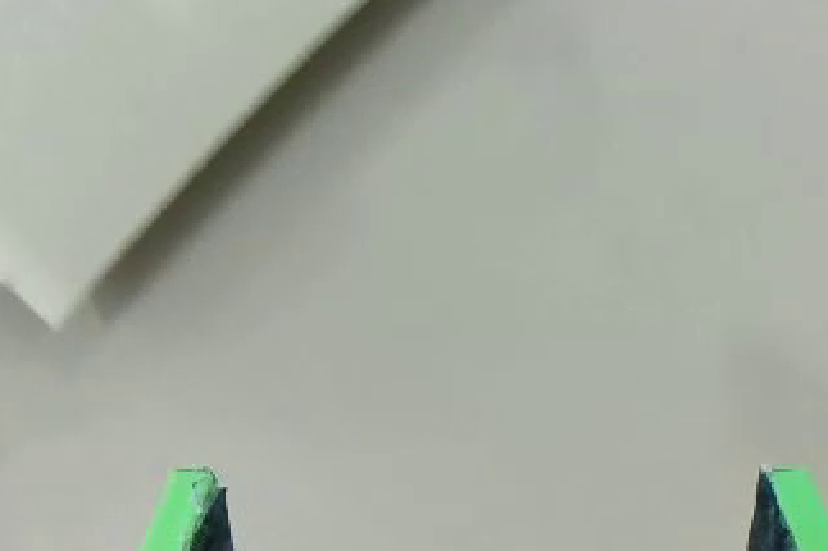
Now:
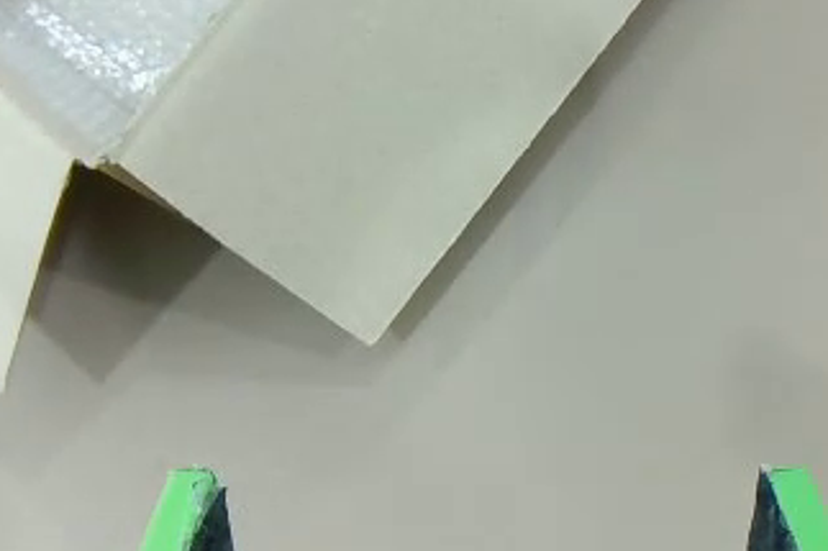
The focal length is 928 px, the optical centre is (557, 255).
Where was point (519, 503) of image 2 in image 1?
[516, 503]
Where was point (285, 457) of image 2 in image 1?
[283, 456]
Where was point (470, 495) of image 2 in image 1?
[467, 495]
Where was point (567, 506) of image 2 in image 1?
[565, 505]
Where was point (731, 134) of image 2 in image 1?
[729, 134]
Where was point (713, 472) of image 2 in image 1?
[711, 472]
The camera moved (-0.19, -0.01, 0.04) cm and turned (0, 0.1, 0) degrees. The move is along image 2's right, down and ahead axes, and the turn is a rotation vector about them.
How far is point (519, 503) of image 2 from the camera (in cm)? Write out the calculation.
Match in image 1: (516, 503)
Lens distortion: small
Corrected for the turn = (516, 503) rotated by (0, -0.1, 0) degrees = (514, 503)
Shift in x = 514 - 519 = -5 px, too small to triangulate
Estimated depth ≈ 37.8 cm
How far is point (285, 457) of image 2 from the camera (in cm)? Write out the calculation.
Match in image 1: (283, 456)
Lens distortion: too large to triangulate
Estimated depth ≈ 38.3 cm
